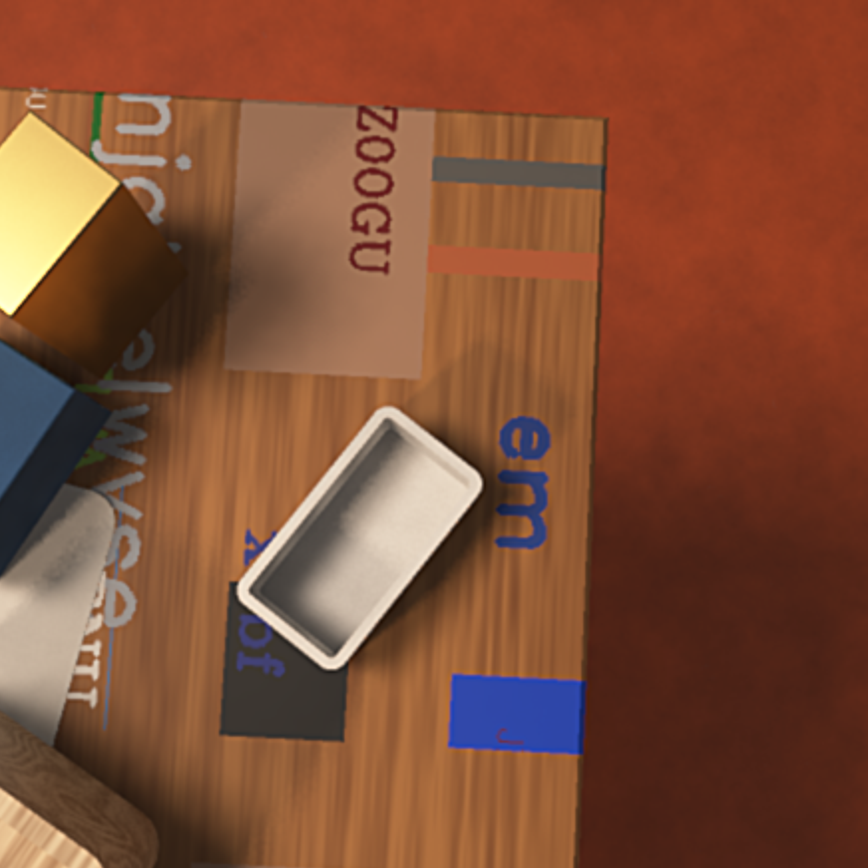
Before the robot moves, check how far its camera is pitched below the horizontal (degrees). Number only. 83
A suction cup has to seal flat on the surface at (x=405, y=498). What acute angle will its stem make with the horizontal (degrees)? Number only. 90
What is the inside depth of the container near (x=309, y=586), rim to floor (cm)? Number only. 2.9
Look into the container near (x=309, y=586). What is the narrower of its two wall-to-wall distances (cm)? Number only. 3.5
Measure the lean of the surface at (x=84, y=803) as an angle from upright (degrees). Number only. 0
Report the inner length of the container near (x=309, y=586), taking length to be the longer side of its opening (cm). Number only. 7.1
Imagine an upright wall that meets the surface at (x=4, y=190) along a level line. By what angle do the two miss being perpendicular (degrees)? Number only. 0
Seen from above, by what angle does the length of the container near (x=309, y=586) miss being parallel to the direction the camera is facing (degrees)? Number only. 34
